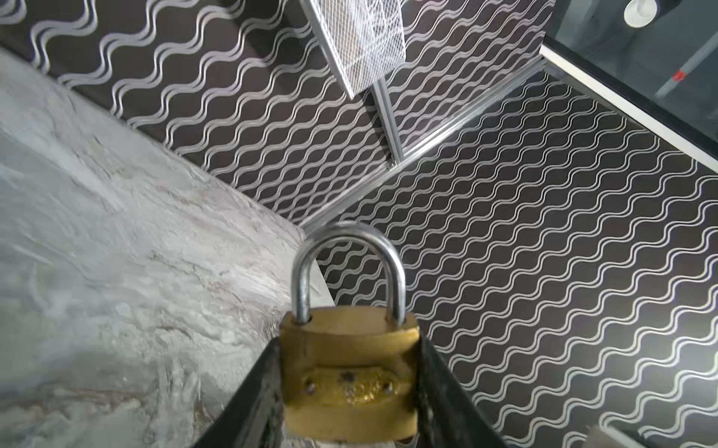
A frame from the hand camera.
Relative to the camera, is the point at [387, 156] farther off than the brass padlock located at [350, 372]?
Yes
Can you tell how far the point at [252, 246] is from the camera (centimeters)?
50.2
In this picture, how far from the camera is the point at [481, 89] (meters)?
0.811
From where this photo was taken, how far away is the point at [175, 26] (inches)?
13.9
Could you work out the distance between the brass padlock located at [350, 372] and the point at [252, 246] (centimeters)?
47.0
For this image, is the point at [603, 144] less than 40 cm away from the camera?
No
